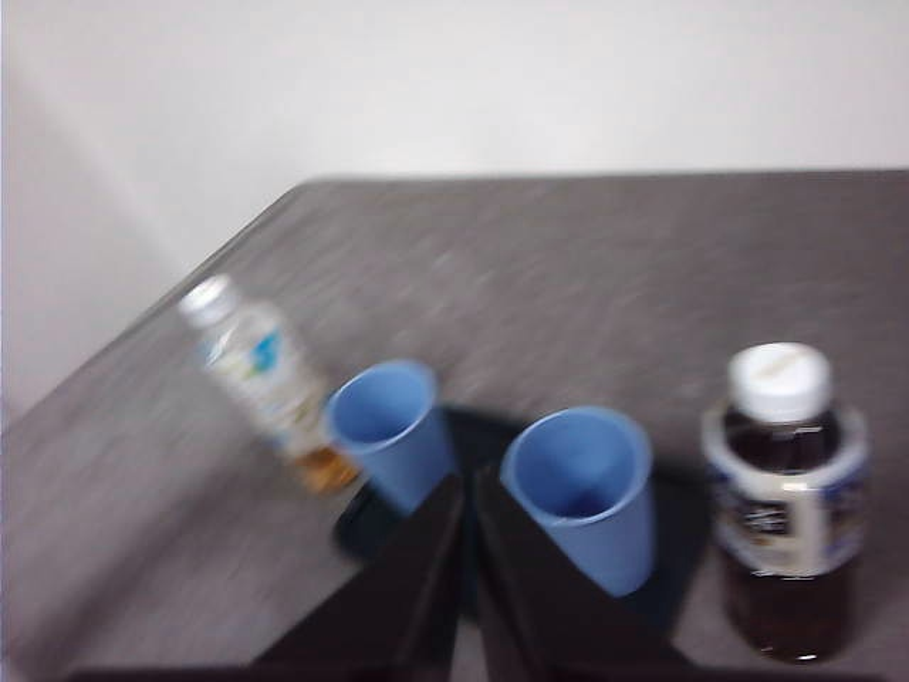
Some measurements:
Suppose both were swapped for identical balls at the same spots. Which ball would appear tinier, the blue cup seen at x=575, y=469 or the bottle seen at x=784, y=448?
The blue cup
To place a cup beside the blue cup on the side away from the bottle seen at x=784, y=448, should it go left or right of the blue cup in the image?
Left
Starting at the blue cup and applying the offset to the bottle seen at x=784, y=448 twice, on which side of the bottle seen at x=784, y=448 do you land, right or left?
Right
If a grayscale depth render shows close things white and distant things black, which would be blacker, the blue cup or the bottle seen at x=784, y=448?
The blue cup
